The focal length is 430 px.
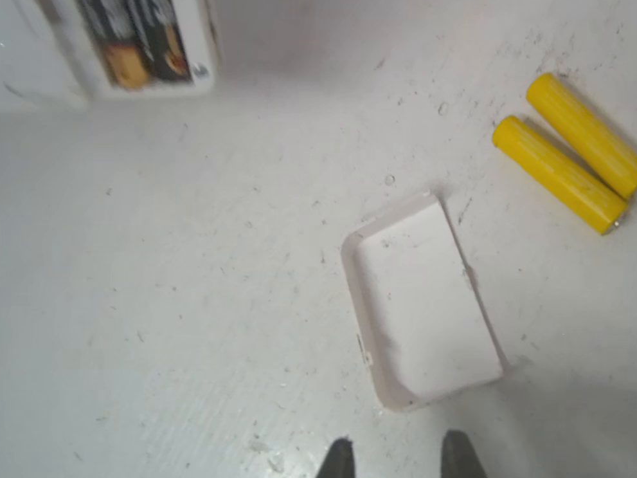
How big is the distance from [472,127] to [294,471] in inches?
4.79

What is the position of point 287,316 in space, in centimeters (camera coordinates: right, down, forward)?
(-0.9, 2.6, 15.9)

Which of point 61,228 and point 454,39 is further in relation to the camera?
point 61,228

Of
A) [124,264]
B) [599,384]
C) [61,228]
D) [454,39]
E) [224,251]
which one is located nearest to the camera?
[599,384]

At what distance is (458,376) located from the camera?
123mm

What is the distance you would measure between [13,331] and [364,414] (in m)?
0.197

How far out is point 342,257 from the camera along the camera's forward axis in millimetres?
149

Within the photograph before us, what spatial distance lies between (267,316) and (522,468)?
9.5 centimetres

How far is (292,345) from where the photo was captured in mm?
155

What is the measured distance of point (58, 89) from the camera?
0.126 m

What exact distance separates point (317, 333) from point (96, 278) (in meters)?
0.125

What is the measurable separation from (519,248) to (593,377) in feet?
0.124

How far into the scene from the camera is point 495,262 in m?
0.125

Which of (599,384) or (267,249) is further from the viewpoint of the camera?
(267,249)

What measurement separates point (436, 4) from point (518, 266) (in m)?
0.105

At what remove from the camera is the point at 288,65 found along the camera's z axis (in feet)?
0.640

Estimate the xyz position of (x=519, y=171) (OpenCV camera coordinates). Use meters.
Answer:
(0.065, -0.020, 0.129)

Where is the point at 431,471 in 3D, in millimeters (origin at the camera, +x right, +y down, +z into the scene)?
(33, 61, 120)

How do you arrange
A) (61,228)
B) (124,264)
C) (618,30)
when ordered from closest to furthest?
1. (618,30)
2. (124,264)
3. (61,228)

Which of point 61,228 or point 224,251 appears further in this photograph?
point 61,228

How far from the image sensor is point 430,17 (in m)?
0.163

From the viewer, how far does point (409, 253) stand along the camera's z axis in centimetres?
14.0

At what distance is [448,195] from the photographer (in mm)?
139
